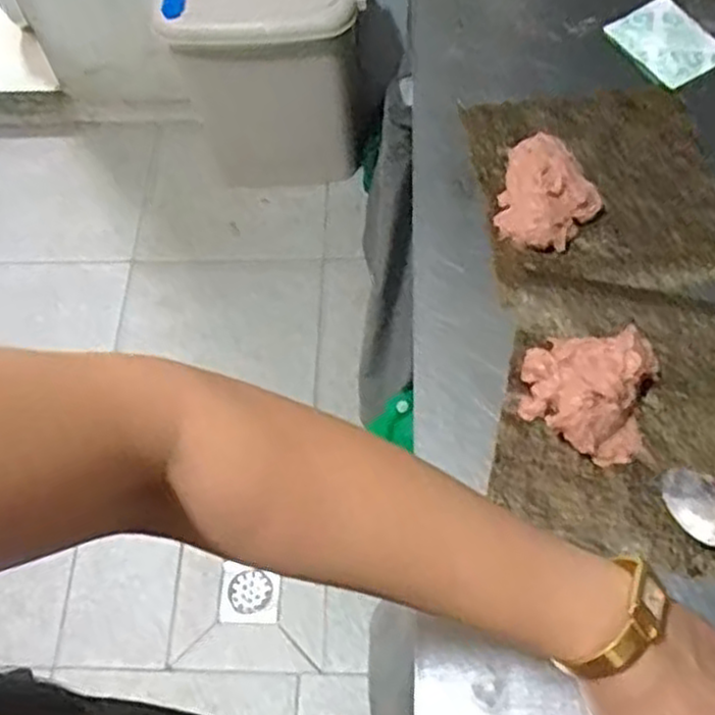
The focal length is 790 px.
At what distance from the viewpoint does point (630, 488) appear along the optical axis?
0.500 metres

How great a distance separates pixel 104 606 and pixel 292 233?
2.773 feet

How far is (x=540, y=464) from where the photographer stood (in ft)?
1.693

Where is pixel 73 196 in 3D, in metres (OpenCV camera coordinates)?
(-0.678, -0.386, 1.896)

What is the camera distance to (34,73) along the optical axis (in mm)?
1820

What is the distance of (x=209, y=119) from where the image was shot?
1817 millimetres

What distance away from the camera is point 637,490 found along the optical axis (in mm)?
499

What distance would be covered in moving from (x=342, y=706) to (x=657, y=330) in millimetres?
874

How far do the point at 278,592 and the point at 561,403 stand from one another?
0.929m

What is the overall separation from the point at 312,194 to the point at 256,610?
2.838 feet

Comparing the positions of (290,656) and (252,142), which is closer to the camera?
(290,656)

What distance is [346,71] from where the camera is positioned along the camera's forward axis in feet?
5.458

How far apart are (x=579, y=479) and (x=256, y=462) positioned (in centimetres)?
29.6

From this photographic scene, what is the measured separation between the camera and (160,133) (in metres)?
1.827

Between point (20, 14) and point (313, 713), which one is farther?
point (20, 14)

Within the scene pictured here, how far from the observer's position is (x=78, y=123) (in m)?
1.808

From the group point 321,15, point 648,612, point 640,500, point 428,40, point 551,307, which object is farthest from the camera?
point 321,15

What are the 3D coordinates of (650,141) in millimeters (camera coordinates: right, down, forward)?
(237, -175, 640)

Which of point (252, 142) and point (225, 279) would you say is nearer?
point (225, 279)

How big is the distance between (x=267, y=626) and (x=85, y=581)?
1.419ft

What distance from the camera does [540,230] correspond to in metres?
0.576

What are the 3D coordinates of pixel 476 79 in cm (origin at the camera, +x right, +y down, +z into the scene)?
(11.2, -26.2, 74.3)

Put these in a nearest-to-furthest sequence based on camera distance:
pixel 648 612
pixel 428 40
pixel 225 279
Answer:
pixel 648 612 < pixel 428 40 < pixel 225 279
